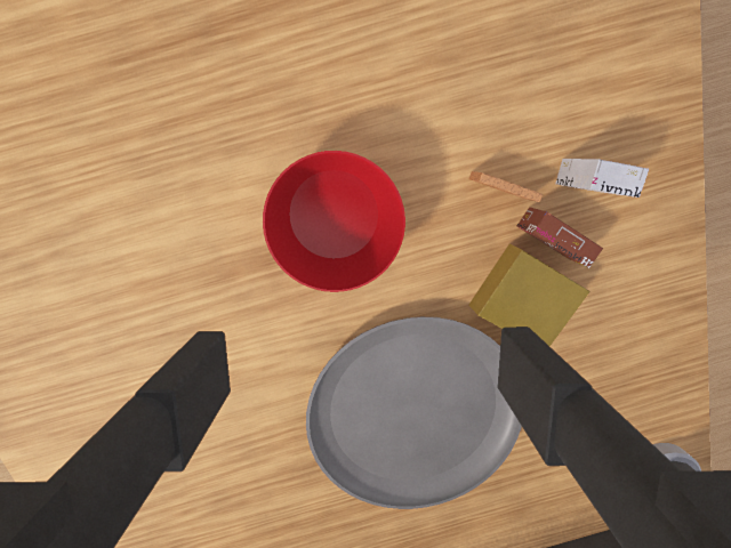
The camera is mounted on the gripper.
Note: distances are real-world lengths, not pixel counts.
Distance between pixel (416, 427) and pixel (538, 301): 18.6 cm
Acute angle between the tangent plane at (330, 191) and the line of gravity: 90°
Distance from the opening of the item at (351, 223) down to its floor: 5.0 cm
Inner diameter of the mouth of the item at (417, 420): 22.1 cm
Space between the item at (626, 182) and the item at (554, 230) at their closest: 3.0 cm
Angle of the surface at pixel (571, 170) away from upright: 0°
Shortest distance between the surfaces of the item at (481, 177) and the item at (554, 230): 0.9 cm
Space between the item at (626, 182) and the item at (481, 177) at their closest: 2.6 cm
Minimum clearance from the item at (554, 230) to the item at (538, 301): 1.7 cm
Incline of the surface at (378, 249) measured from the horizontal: 69°
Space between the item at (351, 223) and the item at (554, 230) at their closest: 11.8 cm
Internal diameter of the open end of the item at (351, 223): 11.0 cm
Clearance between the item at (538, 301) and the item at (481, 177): 4.4 cm
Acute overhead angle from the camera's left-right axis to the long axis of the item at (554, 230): 30°
